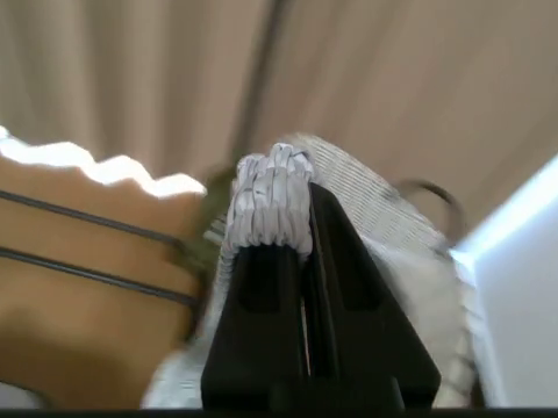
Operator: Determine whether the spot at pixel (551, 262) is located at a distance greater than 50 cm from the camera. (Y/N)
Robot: Y
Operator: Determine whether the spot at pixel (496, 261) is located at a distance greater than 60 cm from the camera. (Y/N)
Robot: Y
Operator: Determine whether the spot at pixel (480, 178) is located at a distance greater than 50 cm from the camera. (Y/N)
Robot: Y
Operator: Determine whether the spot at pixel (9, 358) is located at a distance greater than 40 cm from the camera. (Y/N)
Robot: Y
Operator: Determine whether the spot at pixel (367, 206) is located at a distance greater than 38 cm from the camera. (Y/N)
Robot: Y
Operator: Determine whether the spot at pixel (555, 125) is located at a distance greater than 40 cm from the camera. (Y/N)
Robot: Y
